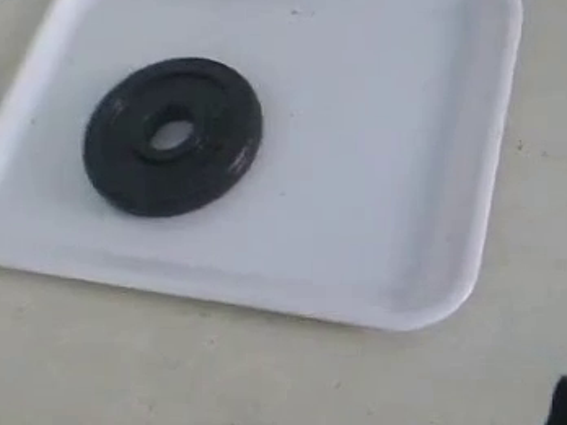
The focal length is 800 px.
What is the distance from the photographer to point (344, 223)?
1.179ft

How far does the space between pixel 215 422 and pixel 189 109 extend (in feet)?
0.510

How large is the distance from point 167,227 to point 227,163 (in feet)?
0.138

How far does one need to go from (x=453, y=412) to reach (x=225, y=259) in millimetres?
117

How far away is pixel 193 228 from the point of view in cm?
37.4

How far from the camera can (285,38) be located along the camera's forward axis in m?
0.422

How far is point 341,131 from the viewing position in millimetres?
385

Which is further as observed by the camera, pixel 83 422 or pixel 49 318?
pixel 49 318

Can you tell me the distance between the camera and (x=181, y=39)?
0.438 meters

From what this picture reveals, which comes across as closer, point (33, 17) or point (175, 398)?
point (175, 398)

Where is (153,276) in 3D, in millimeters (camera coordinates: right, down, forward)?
(-59, 29, 360)

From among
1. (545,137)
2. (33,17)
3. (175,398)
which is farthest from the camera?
(33,17)

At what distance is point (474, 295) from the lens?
33.0cm

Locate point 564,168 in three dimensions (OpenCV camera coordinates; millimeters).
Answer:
(116, -18, 351)

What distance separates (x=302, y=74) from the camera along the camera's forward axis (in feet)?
1.338

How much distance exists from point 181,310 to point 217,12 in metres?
0.178

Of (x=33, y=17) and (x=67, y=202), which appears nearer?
(x=67, y=202)

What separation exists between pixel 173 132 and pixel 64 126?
6.7 cm

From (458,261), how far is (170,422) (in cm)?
13.5

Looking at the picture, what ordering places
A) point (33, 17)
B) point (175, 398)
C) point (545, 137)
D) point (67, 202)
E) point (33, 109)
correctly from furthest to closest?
point (33, 17)
point (33, 109)
point (67, 202)
point (545, 137)
point (175, 398)

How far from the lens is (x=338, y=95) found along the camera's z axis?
39.6cm

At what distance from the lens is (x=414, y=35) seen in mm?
405

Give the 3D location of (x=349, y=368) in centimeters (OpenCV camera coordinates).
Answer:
(2.6, 6.3, 32.5)
